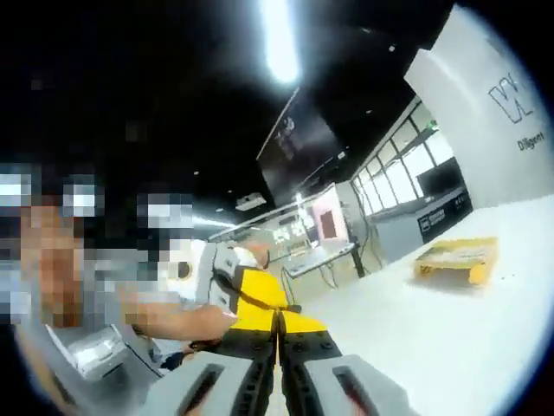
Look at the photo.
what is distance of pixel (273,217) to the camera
214.4 inches
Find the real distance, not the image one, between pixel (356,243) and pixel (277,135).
23.8 inches
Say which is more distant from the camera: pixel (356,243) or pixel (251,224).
Pixel (251,224)
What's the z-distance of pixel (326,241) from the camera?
33.8 inches
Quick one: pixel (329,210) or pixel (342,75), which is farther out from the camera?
Pixel (342,75)
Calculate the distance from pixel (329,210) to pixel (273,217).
185.5 inches
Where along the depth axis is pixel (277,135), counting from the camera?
31.7 inches
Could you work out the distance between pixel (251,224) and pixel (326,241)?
186.9 inches
